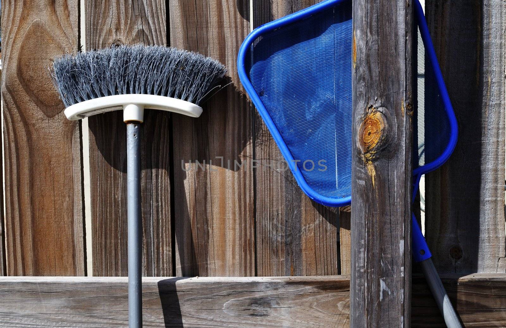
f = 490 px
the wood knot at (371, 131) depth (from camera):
723 mm.
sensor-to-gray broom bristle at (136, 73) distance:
825 mm.
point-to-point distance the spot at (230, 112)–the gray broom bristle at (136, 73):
176 mm.
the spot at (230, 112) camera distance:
880 mm.
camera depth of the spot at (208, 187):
884 mm.
